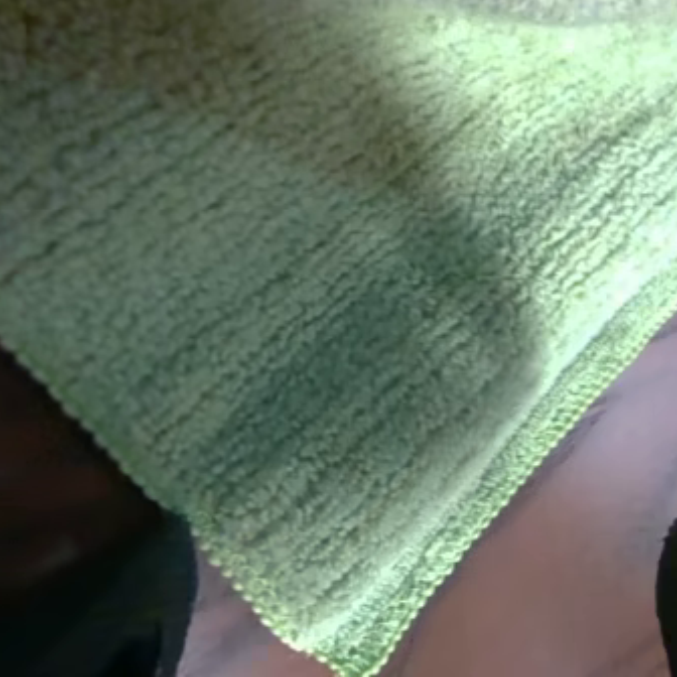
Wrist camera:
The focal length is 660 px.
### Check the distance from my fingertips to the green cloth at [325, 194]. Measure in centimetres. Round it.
6

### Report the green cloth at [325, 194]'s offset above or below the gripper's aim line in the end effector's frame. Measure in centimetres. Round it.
4 up

